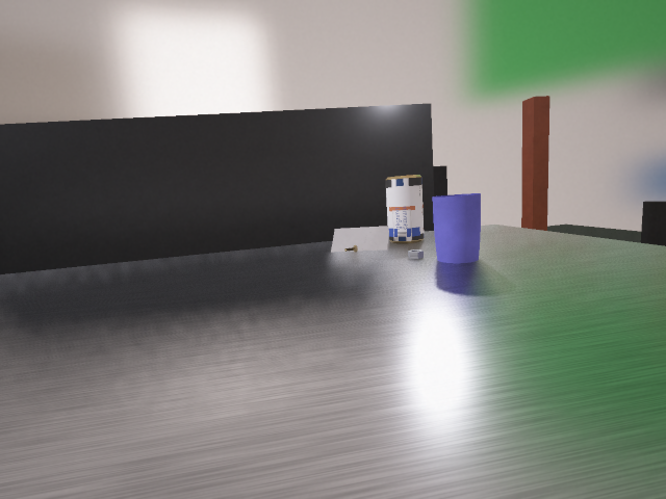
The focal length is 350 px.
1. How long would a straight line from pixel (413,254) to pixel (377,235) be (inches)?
5.0
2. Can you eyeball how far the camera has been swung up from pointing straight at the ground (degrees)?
81
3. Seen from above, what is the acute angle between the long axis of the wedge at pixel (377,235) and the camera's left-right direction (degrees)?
14
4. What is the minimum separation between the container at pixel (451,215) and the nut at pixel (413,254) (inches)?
0.8
